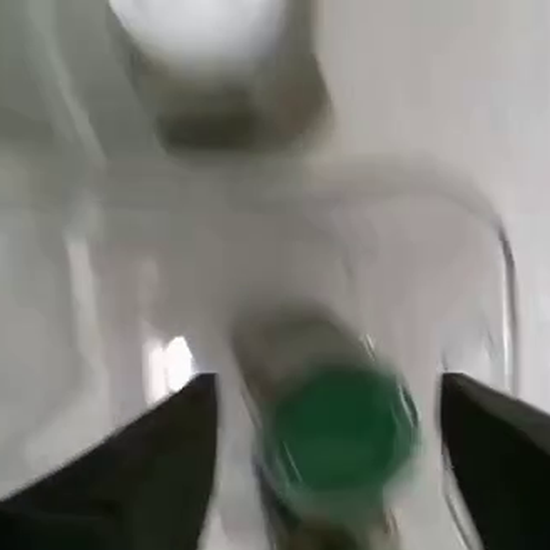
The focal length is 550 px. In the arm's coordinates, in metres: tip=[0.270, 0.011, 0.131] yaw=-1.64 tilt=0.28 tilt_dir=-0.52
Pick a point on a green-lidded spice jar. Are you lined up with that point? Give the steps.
Green-lidded spice jar: at (335, 425)
Where the gripper would land: (266, 312)
Offset right in the image: about 0.007 m
Offset up in the image: about -0.017 m
Image right, in the arm's axes = (cos(yaw), sin(yaw)) = (cos(-1.64), sin(-1.64)) = (-0.069, -0.998)
Image up, in the arm's axes = (-sin(yaw), cos(yaw)) = (0.998, -0.069)
Move = offset right * image right + offset up * image up = 0.007 * (-0.069, -0.998) + (-0.017) * (0.998, -0.069) = (-0.017, -0.006) m
Target = tip + move = (0.270, 0.011) + (-0.017, -0.006) = (0.253, 0.005) m
Distance to move = sqrt((-0.017)^2 + (-0.006)^2) = 0.018 m
Lined up (within 0.02 m)? 0.018 < 0.02, so yes
